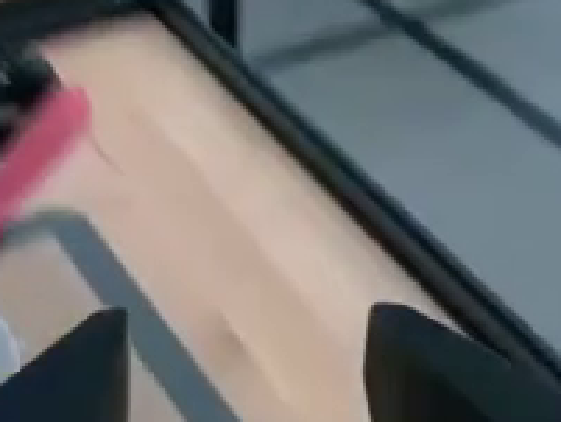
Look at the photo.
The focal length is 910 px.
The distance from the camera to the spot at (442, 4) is 258 cm.
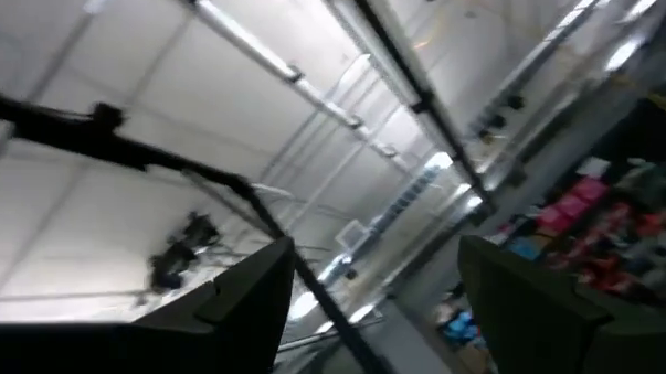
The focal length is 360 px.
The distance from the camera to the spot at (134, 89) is 127 cm.
